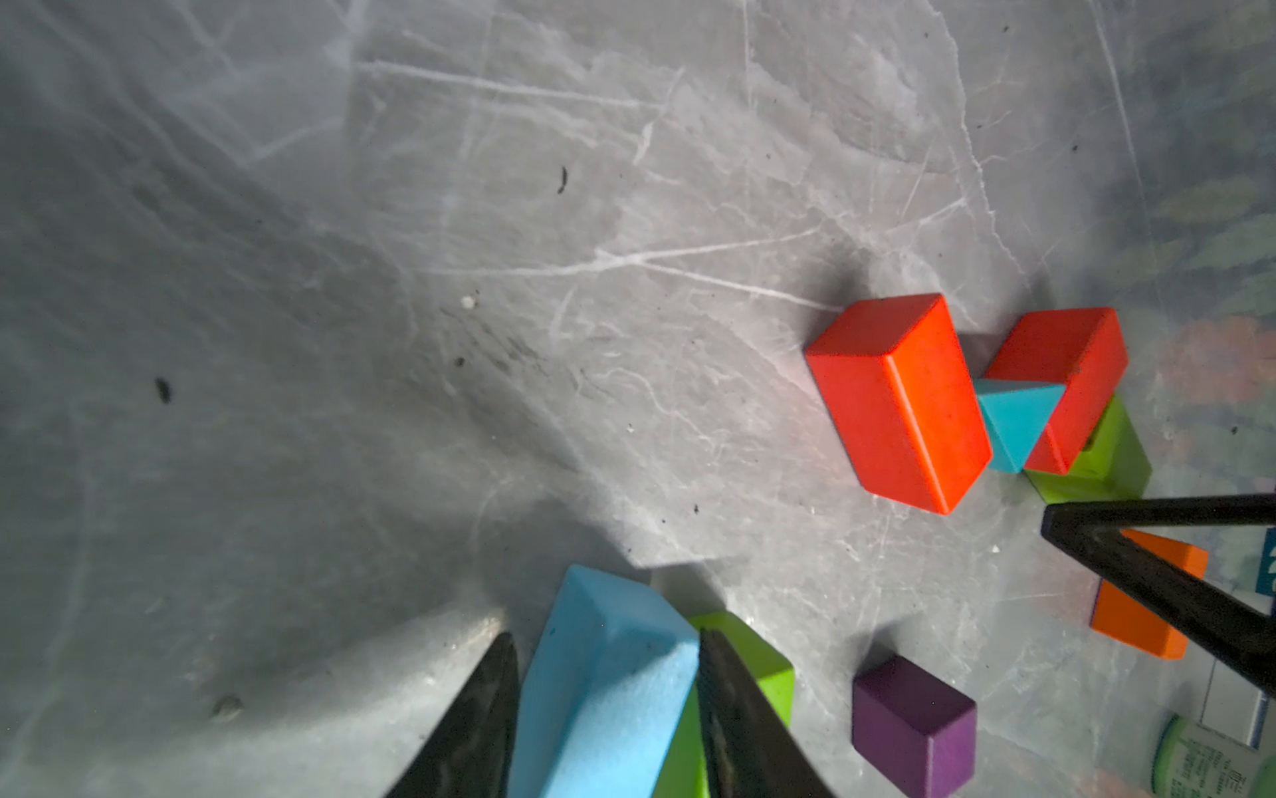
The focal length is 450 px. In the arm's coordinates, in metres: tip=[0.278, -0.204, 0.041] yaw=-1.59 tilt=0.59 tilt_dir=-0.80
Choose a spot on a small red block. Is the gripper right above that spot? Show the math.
Small red block: at (888, 364)
Spot straight below the gripper: (623, 653)
Gap right in the image ≈ 0.081 m
Gap up in the image ≈ 0.058 m
Image right, in the arm's axes = (cos(yaw), sin(yaw)) = (cos(-1.59), sin(-1.59)) = (-0.019, -1.000)
Image up, in the arm's axes = (-sin(yaw), cos(yaw)) = (1.000, -0.019)
Move = gap right × image right + gap up × image up = 0.081 × (-0.019, -1.000) + 0.058 × (1.000, -0.019) = (0.056, -0.082) m
Goal = tip + move = (0.278, -0.204) + (0.056, -0.082) = (0.334, -0.286) m
Length of the move = √(0.056² + (-0.082)²) = 0.099 m
Lined up (within 0.02 m)? 0.099 ≥ 0.02, so no
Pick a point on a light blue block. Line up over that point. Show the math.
Light blue block: at (1017, 405)
Spot straight below the gripper: (623, 653)
Gap right in the image ≈ 0.146 m
Gap up in the image ≈ 0.045 m
Image right, in the arm's axes = (cos(yaw), sin(yaw)) = (cos(-1.59), sin(-1.59)) = (-0.019, -1.000)
Image up, in the arm's axes = (-sin(yaw), cos(yaw)) = (1.000, -0.019)
Move = gap right × image right + gap up × image up = 0.146 × (-0.019, -1.000) + 0.045 × (1.000, -0.019) = (0.042, -0.147) m
Goal = tip + move = (0.278, -0.204) + (0.042, -0.147) = (0.320, -0.351) m
Length of the move = √(0.042² + (-0.147)²) = 0.153 m
Lined up before moving (within 0.02 m)? 0.153 ≥ 0.02, so no
